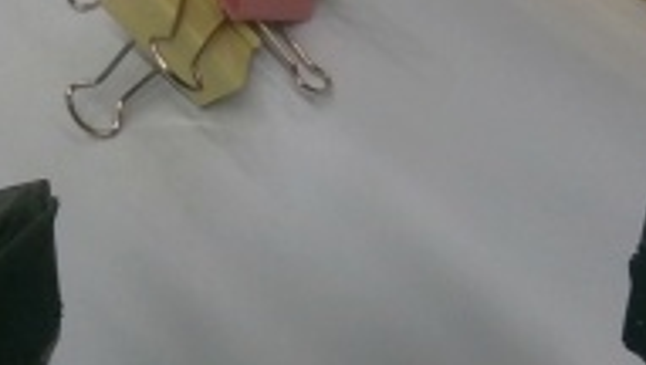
<question>What's the distance from my viewpoint to the spot at [326, 312] (cm)?</question>
<answer>19.0 centimetres</answer>
<question>Ranking the spot at [72, 224] and the spot at [451, 119] by distance from the camera, which comes out farther?</question>
<answer>the spot at [451, 119]</answer>
<question>What distance separates the spot at [11, 28] from the camera (cm)?</question>
<answer>22.2 centimetres</answer>
<question>Which one is less deep in the scene, the spot at [174, 356] or the spot at [586, 65]?</question>
<answer>the spot at [174, 356]</answer>
<question>Next, the distance between the spot at [326, 312] and the spot at [72, 224]. (in cm)</question>
<answer>7.1 centimetres</answer>
<question>Camera-to-spot at [397, 353] range (cm)?</question>
<answer>18.7 centimetres</answer>
